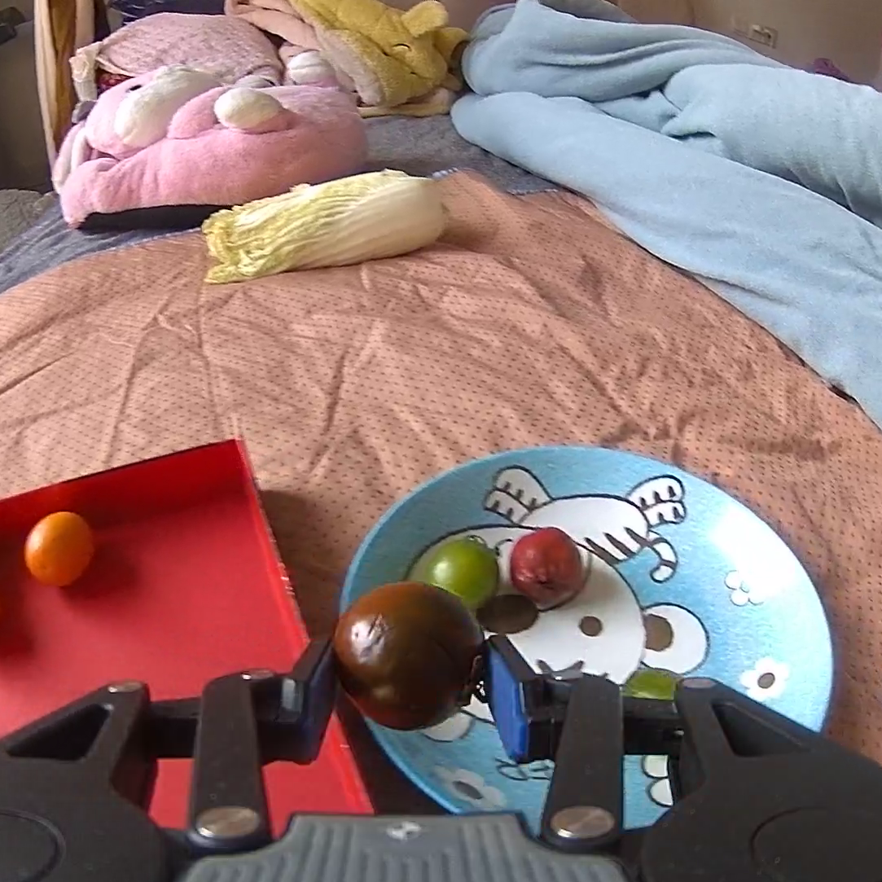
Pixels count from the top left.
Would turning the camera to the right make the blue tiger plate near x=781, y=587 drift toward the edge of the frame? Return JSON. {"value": "no"}
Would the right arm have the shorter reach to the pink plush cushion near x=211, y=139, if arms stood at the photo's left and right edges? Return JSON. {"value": "no"}
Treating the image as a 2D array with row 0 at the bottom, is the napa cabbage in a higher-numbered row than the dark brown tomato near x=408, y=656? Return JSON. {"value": "yes"}
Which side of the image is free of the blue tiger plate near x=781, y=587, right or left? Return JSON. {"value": "left"}
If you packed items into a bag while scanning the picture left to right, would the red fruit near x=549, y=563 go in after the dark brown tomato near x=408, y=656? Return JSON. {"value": "yes"}
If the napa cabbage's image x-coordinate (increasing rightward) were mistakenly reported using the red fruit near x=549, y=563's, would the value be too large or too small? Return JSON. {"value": "too large"}
